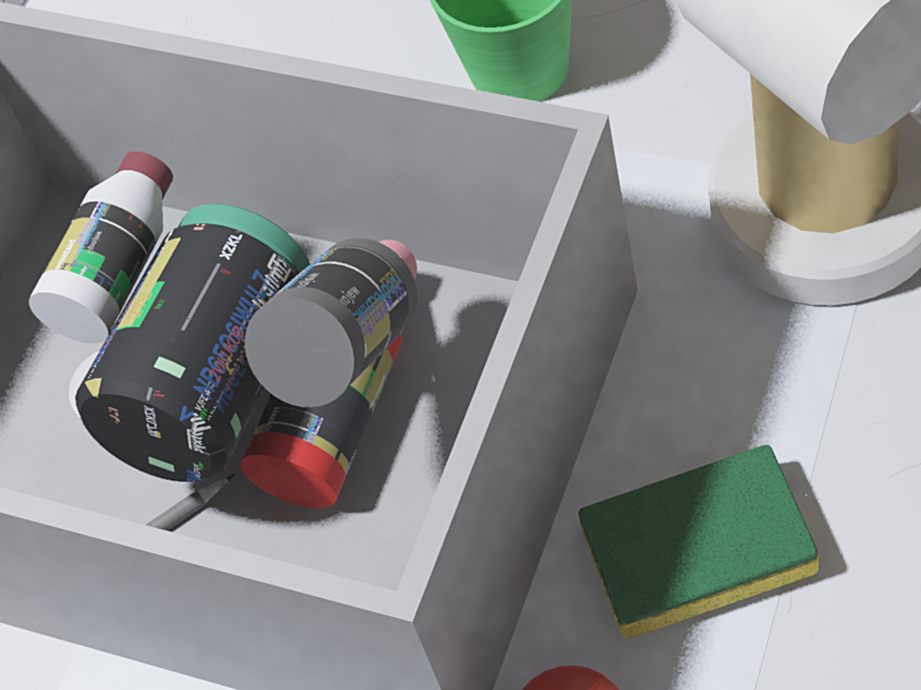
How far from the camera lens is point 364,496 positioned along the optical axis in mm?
1244

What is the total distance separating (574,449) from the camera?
1.229 metres

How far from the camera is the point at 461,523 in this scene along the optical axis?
1055 millimetres

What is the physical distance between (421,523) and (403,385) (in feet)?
0.301

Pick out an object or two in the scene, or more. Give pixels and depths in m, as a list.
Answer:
- bottle [333,320]: 1.105 m

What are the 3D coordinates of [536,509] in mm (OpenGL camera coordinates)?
(41, -88, -1180)

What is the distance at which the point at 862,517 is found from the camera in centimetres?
119.2

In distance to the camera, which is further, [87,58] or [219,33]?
[219,33]

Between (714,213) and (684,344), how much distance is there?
0.258 ft

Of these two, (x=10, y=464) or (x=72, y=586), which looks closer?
(x=72, y=586)

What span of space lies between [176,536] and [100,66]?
1.081ft

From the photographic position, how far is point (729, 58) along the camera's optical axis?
137.1cm

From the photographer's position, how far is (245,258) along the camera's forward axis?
1191 mm

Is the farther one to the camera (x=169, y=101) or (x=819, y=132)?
(x=169, y=101)

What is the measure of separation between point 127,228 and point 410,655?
300 mm

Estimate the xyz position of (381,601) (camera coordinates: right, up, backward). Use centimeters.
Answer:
(-3.7, -11.9, -102.1)

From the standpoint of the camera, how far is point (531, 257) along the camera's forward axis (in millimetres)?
1109

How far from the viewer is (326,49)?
1.427 metres
